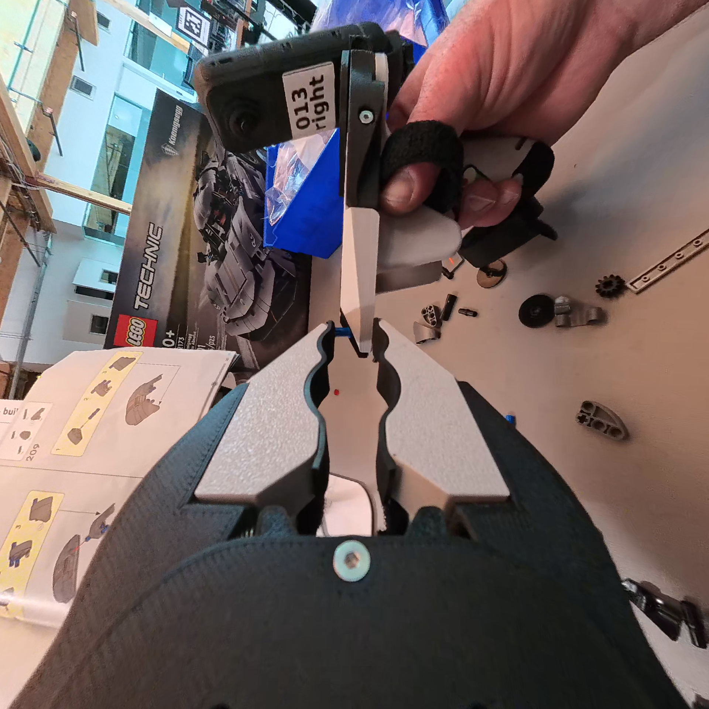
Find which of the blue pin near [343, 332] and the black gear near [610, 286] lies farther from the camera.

The black gear

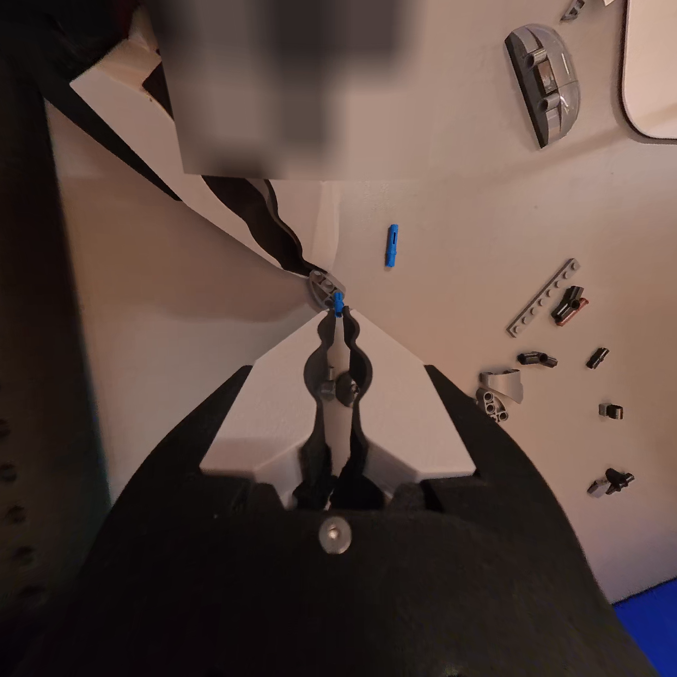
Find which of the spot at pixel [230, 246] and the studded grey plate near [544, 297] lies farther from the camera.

The studded grey plate near [544, 297]

